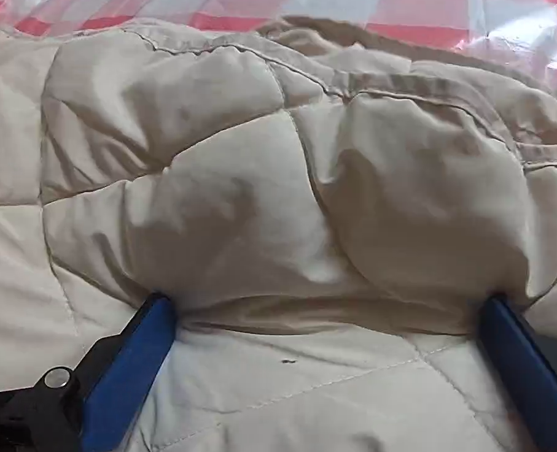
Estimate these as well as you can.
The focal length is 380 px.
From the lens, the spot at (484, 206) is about 98 millimeters away.
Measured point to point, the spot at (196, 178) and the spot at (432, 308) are 87 millimeters apart.
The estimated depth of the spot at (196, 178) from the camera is 116 millimeters.
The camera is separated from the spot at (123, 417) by 89 millimeters.
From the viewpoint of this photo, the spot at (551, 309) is 99 millimeters away.
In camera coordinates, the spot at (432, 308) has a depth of 116 millimeters.
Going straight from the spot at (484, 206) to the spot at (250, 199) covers 69 millimeters.
